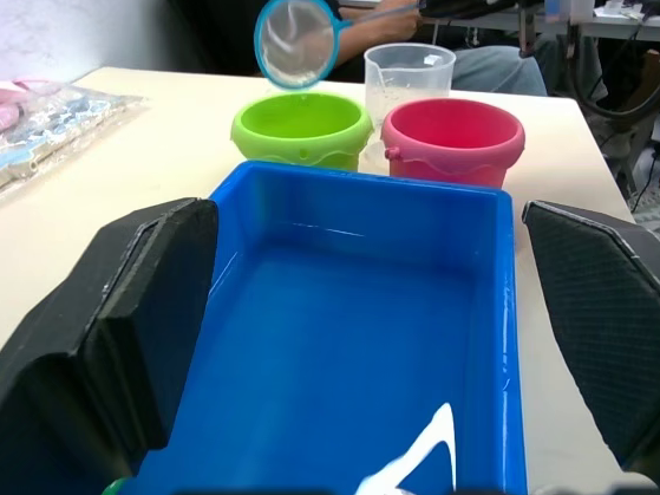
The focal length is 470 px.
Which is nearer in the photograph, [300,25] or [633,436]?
[633,436]

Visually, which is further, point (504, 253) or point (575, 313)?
point (504, 253)

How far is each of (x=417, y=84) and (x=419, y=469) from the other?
0.358 metres

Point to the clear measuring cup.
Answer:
(411, 75)

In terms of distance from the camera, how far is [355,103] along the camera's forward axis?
1.291ft

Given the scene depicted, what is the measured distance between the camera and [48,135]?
55.0 centimetres

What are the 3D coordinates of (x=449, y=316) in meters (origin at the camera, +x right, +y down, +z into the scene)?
(0.079, 0.045, 0.306)

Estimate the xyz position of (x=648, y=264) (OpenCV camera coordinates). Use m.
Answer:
(0.046, 0.002, 0.064)

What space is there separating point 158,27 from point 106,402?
100.4 centimetres

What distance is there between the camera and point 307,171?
33.1cm

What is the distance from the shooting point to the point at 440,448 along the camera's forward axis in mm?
232

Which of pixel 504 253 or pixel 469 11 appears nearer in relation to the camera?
pixel 504 253

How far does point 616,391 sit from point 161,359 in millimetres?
68

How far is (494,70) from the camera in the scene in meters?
0.982

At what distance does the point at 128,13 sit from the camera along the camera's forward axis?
843mm

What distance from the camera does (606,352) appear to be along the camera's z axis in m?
0.070

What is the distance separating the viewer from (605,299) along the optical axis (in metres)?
0.070

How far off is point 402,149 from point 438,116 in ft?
0.227
